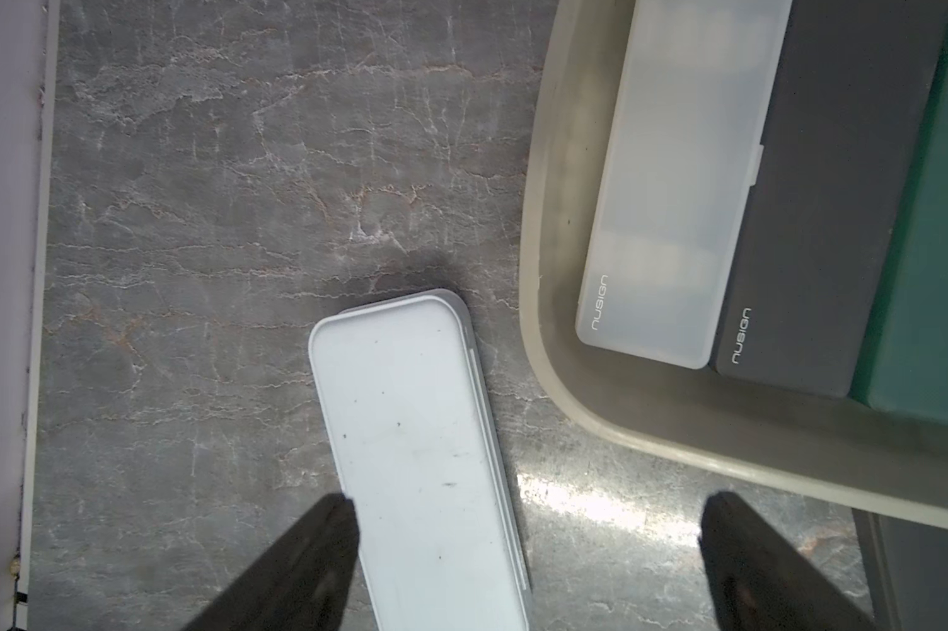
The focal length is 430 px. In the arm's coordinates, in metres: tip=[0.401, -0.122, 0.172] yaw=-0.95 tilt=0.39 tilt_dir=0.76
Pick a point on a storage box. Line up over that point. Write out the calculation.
Storage box: at (815, 446)
Where the gripper would land: (532, 376)
Gap right in the picture: about 0.134 m
Gap up in the picture: about -0.034 m
Picture right, in the arm's axes = (cos(yaw), sin(yaw)) = (cos(-0.95), sin(-0.95)) = (0.582, -0.813)
Picture up, in the arm's axes = (-sin(yaw), cos(yaw)) = (0.813, 0.582)
Move = gap right * picture right + gap up * picture up = 0.134 * (0.582, -0.813) + (-0.034) * (0.813, 0.582) = (0.050, -0.129) m
New position = tip + move = (0.401, -0.122) + (0.050, -0.129) = (0.451, -0.251) m
Distance to move = sqrt(0.050^2 + (-0.129)^2) = 0.138 m
Lined up to begin with (within 0.02 m)? 0.138 >= 0.02, so no
